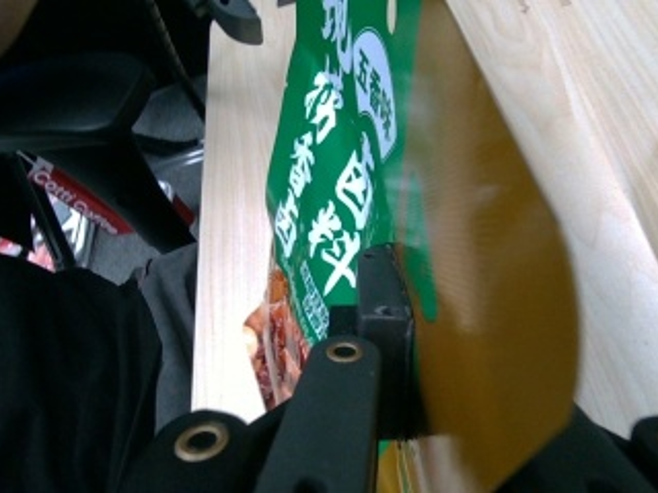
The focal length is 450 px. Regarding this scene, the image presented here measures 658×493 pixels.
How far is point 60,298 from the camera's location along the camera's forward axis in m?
0.397

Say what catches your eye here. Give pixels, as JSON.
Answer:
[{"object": "pouch", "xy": [346, 163]}]

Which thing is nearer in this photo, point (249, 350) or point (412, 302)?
point (412, 302)

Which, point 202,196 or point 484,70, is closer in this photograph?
point 484,70

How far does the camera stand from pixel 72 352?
35.8 centimetres

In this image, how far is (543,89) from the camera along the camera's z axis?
10.83 inches

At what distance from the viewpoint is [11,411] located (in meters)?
0.305

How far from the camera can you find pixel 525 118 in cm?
27.1

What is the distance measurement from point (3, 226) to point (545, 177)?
1.268 m

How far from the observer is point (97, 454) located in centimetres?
32.3

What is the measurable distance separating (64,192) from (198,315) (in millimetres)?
1103

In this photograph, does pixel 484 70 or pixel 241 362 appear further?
pixel 484 70

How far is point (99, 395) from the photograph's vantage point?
1.130ft

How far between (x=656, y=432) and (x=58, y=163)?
50.5 cm

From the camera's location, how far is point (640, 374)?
0.190 metres

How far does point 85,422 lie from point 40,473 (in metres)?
0.039

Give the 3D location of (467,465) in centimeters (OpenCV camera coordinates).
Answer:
(2.0, 3.1, 6.2)

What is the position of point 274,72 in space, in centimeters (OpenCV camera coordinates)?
(-4.5, -14.6, 37.7)
